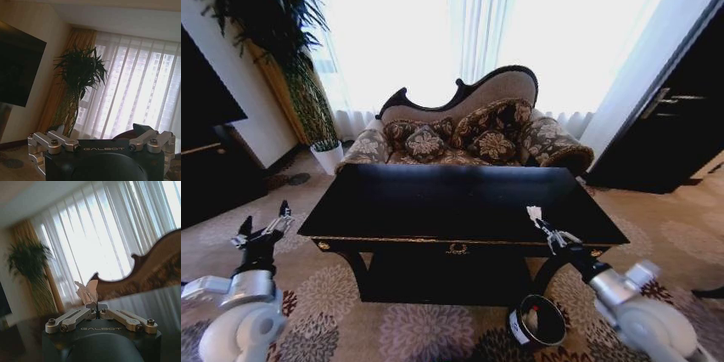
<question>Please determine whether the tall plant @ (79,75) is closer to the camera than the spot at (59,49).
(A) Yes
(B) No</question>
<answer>A</answer>
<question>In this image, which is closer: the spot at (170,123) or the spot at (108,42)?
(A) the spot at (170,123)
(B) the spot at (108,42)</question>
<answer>A</answer>
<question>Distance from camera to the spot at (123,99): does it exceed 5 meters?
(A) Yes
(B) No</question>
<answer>B</answer>
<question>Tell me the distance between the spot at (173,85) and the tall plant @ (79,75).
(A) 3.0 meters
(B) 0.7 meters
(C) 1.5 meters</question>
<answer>C</answer>
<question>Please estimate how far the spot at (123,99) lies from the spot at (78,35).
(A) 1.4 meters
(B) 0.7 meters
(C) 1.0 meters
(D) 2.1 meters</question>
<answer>A</answer>
